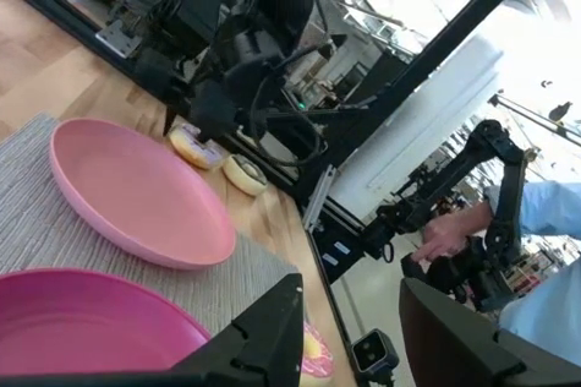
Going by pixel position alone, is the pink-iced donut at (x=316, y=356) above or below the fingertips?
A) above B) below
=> B
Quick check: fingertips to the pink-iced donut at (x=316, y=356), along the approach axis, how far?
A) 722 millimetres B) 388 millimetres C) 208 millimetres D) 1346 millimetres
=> C
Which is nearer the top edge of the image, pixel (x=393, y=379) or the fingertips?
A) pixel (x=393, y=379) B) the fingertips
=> B
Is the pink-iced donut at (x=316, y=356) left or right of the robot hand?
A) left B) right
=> A
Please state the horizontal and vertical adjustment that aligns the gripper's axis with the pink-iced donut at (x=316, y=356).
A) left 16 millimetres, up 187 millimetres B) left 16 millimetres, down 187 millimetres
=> B
